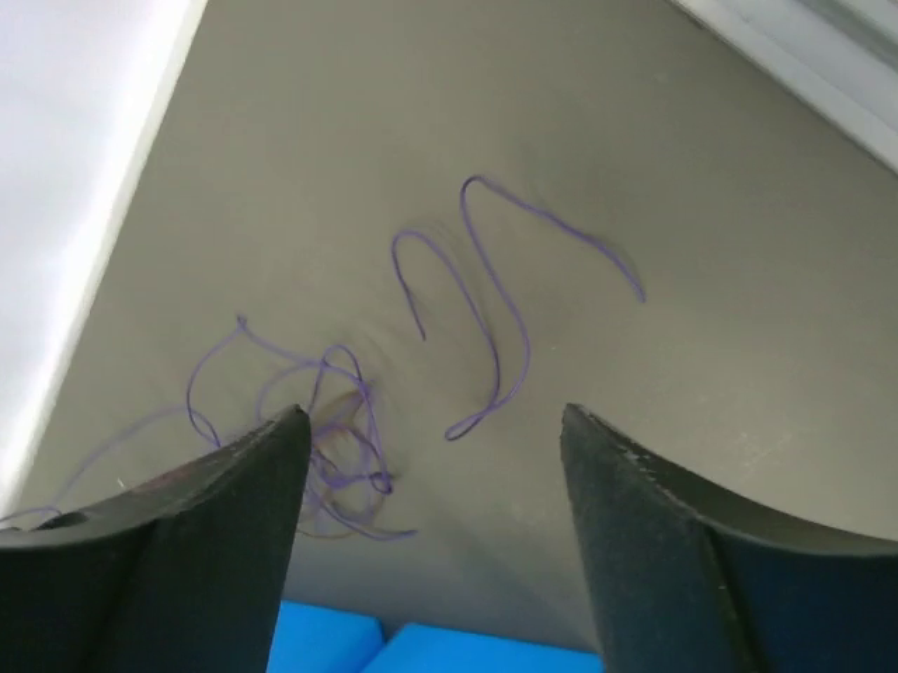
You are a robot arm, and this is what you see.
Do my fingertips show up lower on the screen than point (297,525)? No.
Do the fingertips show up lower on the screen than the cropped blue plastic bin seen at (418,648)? No.
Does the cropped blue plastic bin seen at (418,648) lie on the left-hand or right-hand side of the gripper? The cropped blue plastic bin seen at (418,648)? left.
